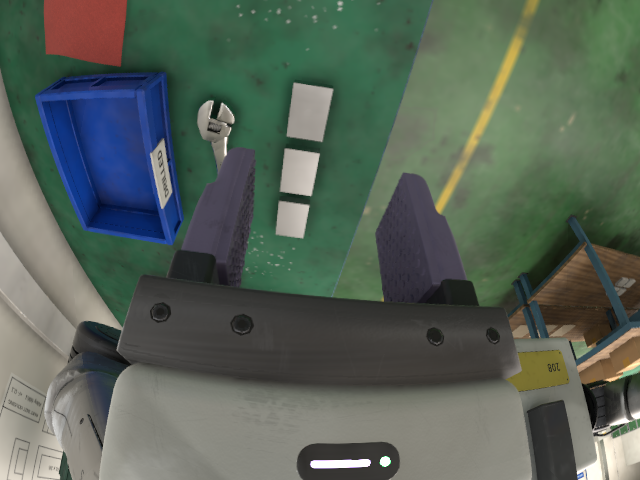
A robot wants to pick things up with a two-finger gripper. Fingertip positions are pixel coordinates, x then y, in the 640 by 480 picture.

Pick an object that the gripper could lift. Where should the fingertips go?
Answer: [[276, 165], [322, 172]]

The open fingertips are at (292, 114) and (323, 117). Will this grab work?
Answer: No

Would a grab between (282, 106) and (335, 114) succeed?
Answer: Yes

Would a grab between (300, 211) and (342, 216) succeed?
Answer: No

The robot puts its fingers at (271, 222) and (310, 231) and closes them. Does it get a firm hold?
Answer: Yes

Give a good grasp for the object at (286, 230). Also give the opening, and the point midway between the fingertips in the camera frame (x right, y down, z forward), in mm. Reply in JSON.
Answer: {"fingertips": [[271, 213], [312, 219]], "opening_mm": 72, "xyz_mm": [-48, -41, 544]}

